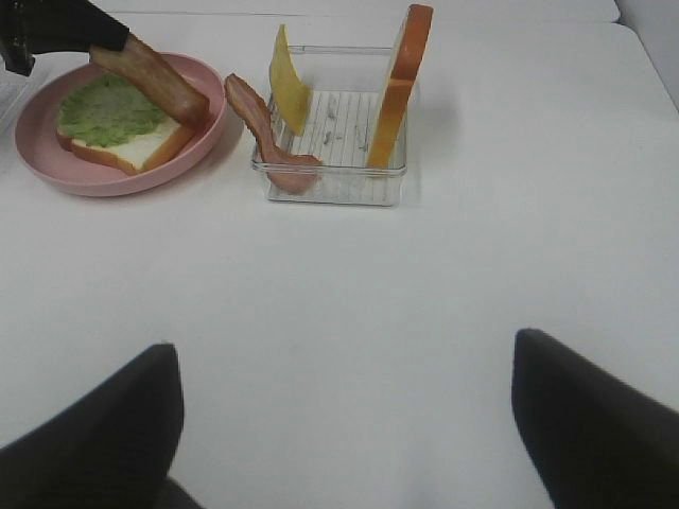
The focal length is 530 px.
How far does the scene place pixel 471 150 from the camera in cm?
52.1

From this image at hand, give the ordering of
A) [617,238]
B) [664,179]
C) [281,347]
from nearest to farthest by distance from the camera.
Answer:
[281,347] → [617,238] → [664,179]

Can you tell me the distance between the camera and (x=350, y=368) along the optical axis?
14.81 inches

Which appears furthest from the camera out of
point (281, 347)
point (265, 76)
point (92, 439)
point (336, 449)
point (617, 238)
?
point (265, 76)

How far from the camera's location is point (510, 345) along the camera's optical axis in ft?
1.259

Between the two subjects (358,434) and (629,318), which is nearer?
(358,434)

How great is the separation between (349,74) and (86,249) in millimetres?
317

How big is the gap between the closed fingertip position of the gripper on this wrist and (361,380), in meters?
0.260

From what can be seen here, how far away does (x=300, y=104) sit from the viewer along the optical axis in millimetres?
554

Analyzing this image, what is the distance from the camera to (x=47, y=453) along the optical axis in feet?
0.247

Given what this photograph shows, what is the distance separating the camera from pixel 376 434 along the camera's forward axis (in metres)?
0.346

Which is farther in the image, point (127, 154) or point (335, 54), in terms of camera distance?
point (335, 54)

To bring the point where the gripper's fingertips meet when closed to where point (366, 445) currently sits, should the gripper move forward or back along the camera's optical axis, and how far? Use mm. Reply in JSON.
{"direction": "forward", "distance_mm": 221}

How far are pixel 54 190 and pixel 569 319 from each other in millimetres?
461

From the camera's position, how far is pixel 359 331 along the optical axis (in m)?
0.395

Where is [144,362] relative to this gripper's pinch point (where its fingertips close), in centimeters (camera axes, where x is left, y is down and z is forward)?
(3.8, -0.6, -1.6)

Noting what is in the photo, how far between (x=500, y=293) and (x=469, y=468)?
0.136 m

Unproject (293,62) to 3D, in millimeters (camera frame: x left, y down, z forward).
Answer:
(49, -184, 567)

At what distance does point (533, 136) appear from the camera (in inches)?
20.90

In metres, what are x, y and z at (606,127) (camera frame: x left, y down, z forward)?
(-0.267, -0.107, 0.536)

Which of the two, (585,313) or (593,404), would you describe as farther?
(585,313)

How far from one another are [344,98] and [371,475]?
390 mm

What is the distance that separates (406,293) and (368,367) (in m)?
0.070

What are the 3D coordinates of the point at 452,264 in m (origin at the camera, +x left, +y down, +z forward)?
(-0.092, 0.025, 0.432)

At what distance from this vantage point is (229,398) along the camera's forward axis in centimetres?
36.5

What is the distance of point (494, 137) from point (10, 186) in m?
0.470

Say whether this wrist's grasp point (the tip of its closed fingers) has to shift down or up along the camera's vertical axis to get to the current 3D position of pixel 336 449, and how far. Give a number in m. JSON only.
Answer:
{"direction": "down", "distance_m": 0.106}
